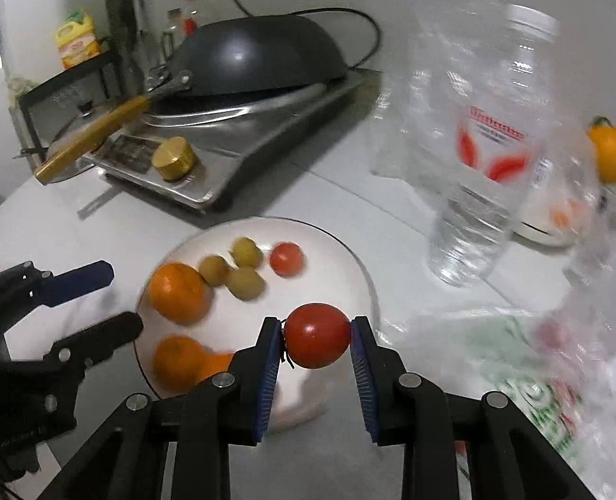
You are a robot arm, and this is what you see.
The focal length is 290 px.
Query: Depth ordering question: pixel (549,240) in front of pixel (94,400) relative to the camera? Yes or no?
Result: no
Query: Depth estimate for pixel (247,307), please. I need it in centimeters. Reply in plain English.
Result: The z-distance from the camera to pixel (247,307) is 22 centimeters.
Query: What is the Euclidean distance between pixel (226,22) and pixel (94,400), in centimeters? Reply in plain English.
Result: Pixel (94,400) lies at a distance from pixel (226,22) of about 47 centimeters.
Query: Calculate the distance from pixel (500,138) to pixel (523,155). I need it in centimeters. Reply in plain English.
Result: In the real scene, pixel (500,138) and pixel (523,155) are separated by 2 centimeters, point to point.
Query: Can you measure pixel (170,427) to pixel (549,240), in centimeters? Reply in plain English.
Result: The estimated distance from pixel (549,240) to pixel (170,427) is 34 centimeters.
